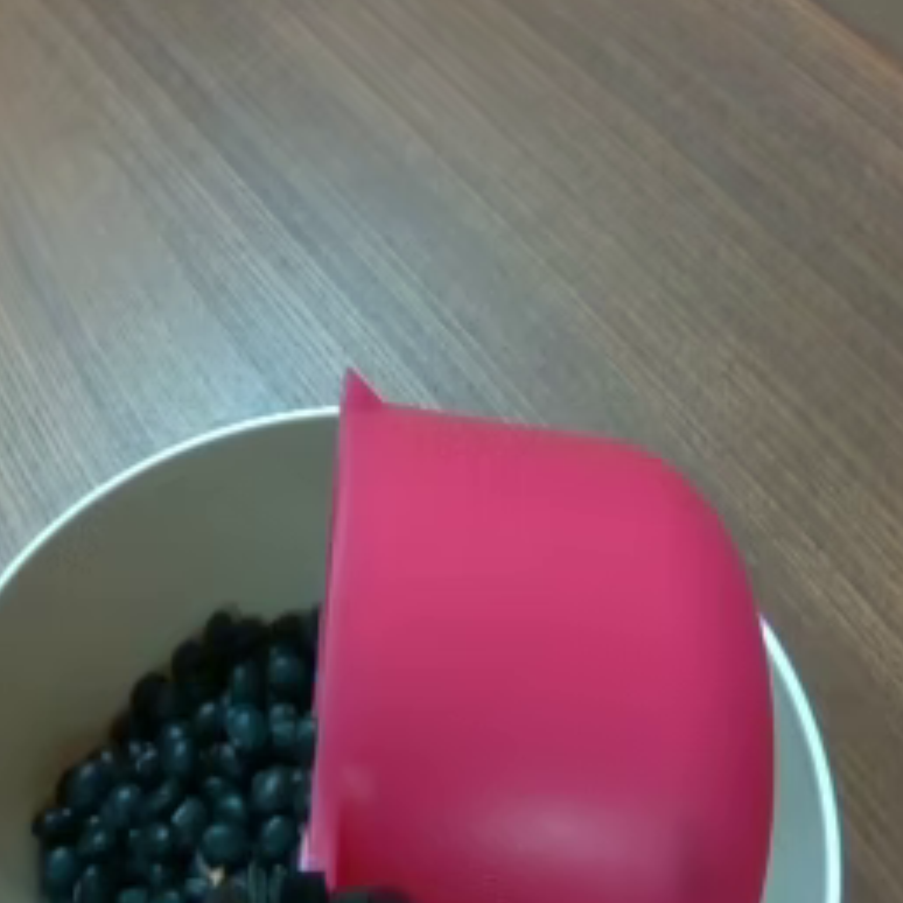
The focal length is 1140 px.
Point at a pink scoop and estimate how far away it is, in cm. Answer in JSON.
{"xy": [547, 740], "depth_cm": 11.5}
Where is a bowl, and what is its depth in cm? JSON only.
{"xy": [190, 540], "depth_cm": 25.7}
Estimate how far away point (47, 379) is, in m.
0.391
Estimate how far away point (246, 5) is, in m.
0.486
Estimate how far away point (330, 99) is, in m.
0.451
